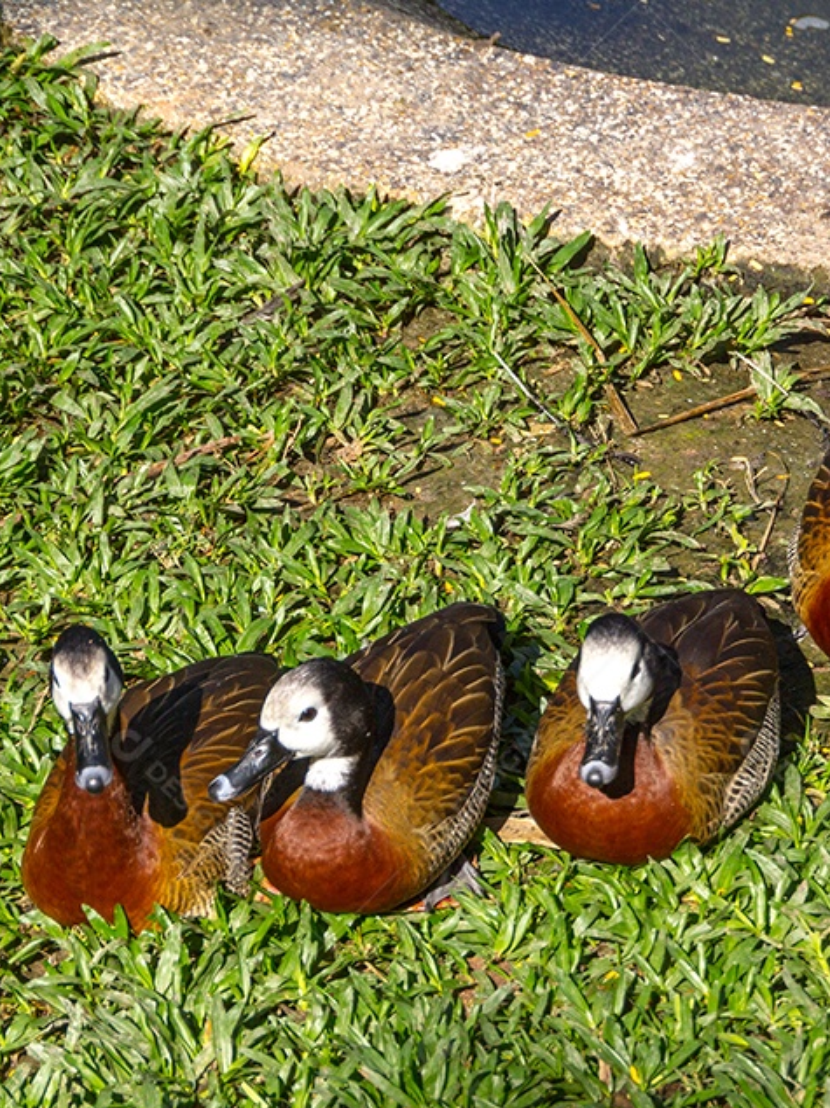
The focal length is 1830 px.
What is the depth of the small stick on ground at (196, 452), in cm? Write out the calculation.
Edge pixels: (143, 473), (239, 437)
True size ≈ 31.1 cm
Size in pixels = √((239 − 143)² + (473 − 437)²) = 103 px
Distance from the camera = focal length × true size ÷ size in pixels = 1830 × 31.1 ÷ 103 = 552.6 cm
